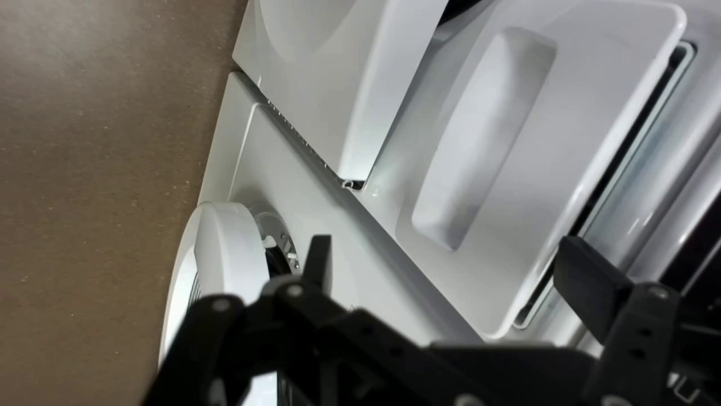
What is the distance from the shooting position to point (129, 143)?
748mm

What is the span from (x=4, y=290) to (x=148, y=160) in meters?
0.365

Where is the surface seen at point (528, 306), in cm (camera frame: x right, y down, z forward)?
(7.6, 4.7, 19.3)

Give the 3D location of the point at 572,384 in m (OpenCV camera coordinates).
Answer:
(0.043, 0.037, 0.085)

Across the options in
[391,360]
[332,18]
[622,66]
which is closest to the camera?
[391,360]

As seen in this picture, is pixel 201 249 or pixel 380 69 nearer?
pixel 380 69

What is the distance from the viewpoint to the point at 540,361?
9.2 cm

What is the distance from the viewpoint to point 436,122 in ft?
0.761

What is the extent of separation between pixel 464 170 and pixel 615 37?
9.1 centimetres

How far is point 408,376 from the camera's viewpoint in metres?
0.077

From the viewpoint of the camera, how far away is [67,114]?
0.690m

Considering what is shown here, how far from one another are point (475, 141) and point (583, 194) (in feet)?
0.226

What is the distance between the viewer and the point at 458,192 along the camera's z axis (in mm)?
229

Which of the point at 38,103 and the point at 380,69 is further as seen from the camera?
the point at 38,103

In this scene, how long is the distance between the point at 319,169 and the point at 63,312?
30.45 inches

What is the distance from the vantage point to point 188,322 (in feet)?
0.330

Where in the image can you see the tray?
(523, 170)

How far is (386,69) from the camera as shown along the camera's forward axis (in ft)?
0.789
